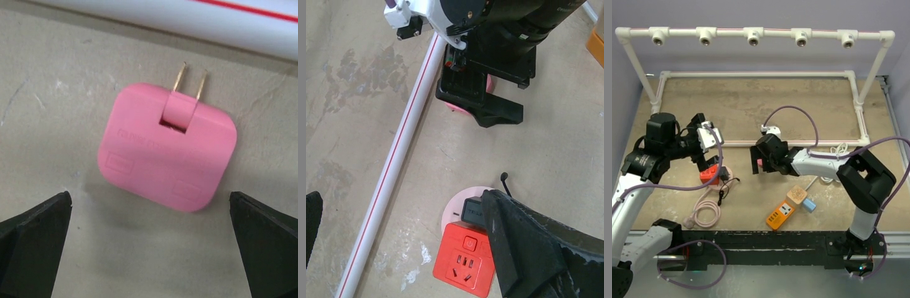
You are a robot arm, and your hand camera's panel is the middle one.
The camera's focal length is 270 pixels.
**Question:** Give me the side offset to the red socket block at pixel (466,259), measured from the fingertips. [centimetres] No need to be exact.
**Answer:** Right: 5cm.

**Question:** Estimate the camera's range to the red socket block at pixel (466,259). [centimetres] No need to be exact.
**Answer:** 27cm.

